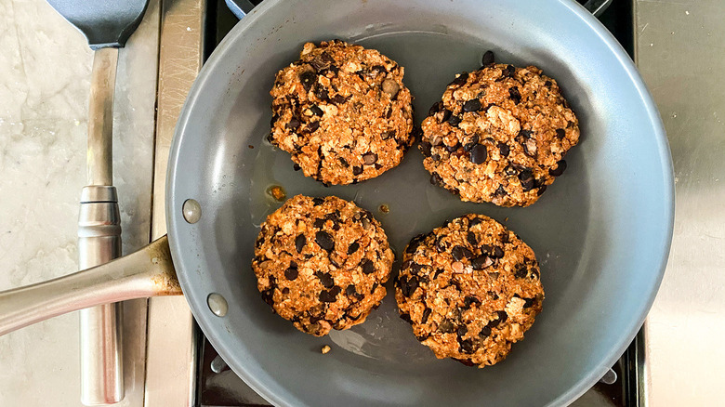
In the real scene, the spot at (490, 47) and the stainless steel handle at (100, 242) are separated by 274 millimetres, point to point.
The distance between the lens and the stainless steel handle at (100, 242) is 423 millimetres.
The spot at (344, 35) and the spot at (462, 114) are 94 millimetres apart.
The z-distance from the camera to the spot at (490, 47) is 440 millimetres.
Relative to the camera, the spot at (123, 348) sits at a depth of 450 millimetres.
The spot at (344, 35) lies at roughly 439 millimetres from the camera.
